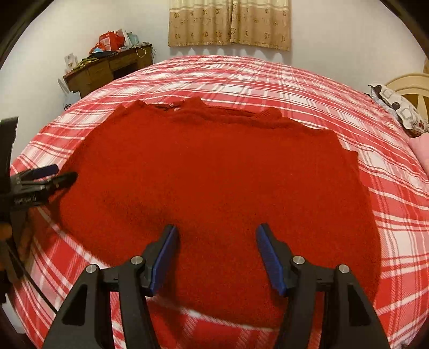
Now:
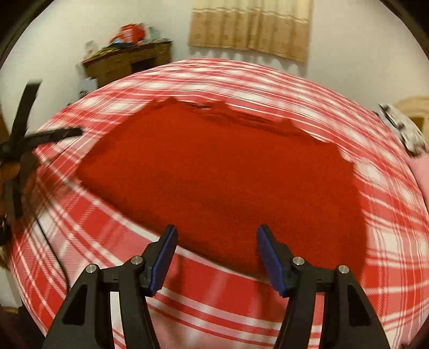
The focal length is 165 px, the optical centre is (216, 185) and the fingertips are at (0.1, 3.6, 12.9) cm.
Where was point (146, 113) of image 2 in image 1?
[113, 122]
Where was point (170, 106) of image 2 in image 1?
[139, 111]
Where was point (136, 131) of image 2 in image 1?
[104, 144]
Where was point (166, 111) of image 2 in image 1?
[134, 117]
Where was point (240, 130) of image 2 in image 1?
[222, 128]
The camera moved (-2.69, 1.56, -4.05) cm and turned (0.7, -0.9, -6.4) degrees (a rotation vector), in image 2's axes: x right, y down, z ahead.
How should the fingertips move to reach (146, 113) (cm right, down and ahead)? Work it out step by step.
Same point in image 1: (113, 122)
Lens distortion: too large to triangulate
Estimated depth ≈ 26.3 cm
Right of the camera ≈ -12.7 cm
Down from the camera ≈ -13.2 cm
From the fingertips = (right, down, depth) - fingertips = (-12.7, -13.2, 26.3) - (0.1, 3.6, 12.9) = (-12.8, -16.8, 13.4) cm
Between the fingers? no
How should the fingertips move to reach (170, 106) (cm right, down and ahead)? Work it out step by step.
Same point in image 1: (139, 111)
Lens distortion: too large to triangulate
Estimated depth ≈ 28.8 cm
Right of the camera ≈ -8.8 cm
Down from the camera ≈ -15.3 cm
From the fingertips = (right, down, depth) - fingertips = (-8.8, -15.3, 28.8) - (0.1, 3.6, 12.9) = (-8.9, -18.9, 15.9) cm
Between the fingers? no
